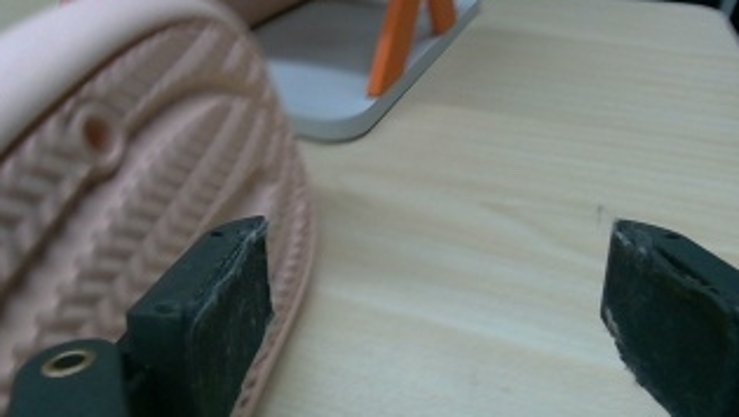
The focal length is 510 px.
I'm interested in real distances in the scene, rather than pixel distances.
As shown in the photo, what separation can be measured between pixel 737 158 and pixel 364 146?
0.608 feet

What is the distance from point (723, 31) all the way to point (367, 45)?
280 millimetres

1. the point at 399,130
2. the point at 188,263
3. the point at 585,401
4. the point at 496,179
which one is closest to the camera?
the point at 188,263

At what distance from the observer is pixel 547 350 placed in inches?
6.26

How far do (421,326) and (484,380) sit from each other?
2.8 centimetres

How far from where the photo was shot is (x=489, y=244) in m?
0.199

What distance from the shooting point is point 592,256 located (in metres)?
0.192

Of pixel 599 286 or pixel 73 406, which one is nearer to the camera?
pixel 73 406

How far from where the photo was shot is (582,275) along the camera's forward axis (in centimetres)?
18.5

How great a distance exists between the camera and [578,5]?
43.2cm

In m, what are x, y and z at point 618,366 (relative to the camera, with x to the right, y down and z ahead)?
(0.077, 0.049, 0.153)

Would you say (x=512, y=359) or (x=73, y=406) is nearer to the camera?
(x=73, y=406)

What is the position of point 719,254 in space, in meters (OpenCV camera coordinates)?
(0.135, 0.018, 0.190)

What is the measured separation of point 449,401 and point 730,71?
0.315 metres

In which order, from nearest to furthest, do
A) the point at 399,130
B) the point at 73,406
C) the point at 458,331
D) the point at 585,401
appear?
the point at 73,406, the point at 585,401, the point at 458,331, the point at 399,130

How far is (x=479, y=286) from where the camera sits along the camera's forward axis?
18.1 cm

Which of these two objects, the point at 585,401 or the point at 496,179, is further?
the point at 496,179

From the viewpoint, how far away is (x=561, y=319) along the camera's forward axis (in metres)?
0.168

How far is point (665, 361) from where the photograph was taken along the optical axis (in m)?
0.076

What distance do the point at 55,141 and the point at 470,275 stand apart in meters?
0.136

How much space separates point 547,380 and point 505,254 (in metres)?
0.055

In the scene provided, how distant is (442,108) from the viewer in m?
0.289

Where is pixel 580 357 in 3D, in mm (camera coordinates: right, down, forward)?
(66, 47, 157)
